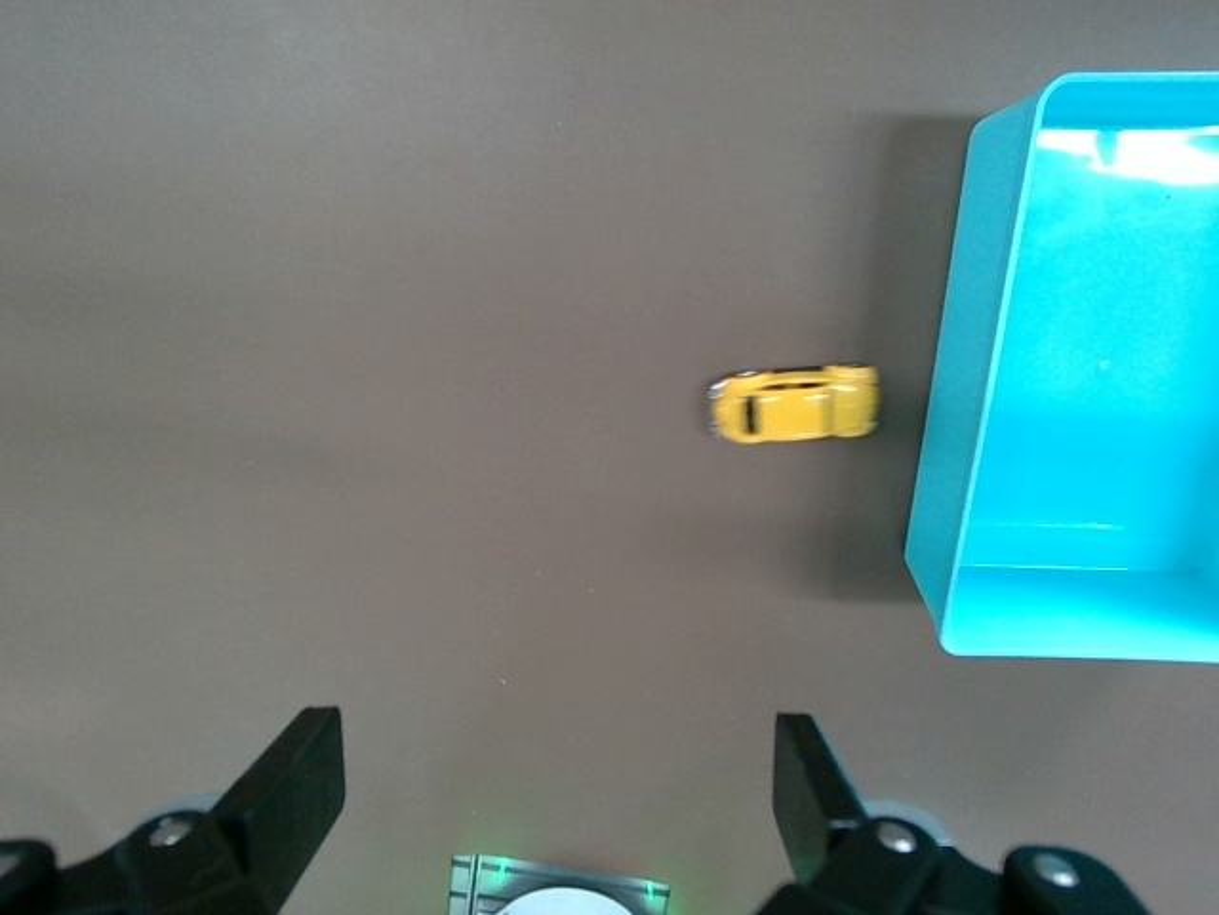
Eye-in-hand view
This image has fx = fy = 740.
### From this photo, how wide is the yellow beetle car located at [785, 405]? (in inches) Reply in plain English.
In reality, the yellow beetle car located at [785, 405] is 1.9 inches wide.

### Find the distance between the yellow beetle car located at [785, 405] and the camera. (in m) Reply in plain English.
The distance from the camera to the yellow beetle car located at [785, 405] is 0.476 metres.

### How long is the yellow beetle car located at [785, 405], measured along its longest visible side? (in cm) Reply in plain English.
The physical length of the yellow beetle car located at [785, 405] comes to roughly 11.0 centimetres.

